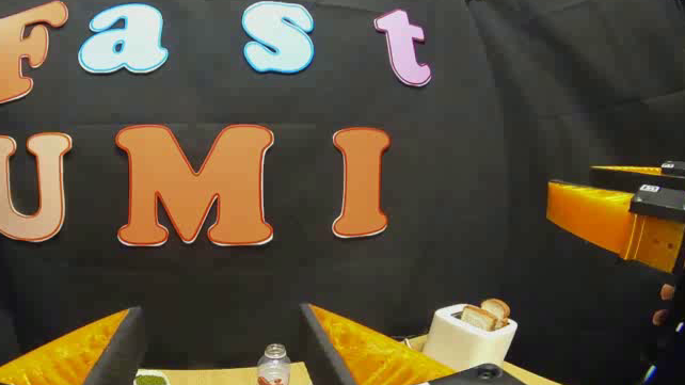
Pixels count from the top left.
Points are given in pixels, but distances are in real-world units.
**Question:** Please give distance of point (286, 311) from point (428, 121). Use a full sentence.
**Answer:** distance from point (286, 311) to point (428, 121) is roughly 66.5 centimetres

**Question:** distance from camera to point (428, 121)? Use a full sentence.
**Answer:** In camera coordinates, point (428, 121) has a depth of 89.7 centimetres.

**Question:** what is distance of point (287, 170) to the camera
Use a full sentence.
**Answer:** Seen from the camera, point (287, 170) lies at a depth of 77.7 centimetres.

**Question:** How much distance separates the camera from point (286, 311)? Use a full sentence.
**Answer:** The picture puts point (286, 311) at a depth of 81.0 centimetres.

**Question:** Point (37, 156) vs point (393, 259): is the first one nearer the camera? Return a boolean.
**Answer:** true

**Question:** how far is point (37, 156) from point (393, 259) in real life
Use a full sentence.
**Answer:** distance from point (393, 259) to point (37, 156) is roughly 92.8 centimetres

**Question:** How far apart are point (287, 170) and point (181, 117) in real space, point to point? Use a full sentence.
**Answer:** In the real scene, point (287, 170) and point (181, 117) are separated by 27.8 centimetres, point to point.

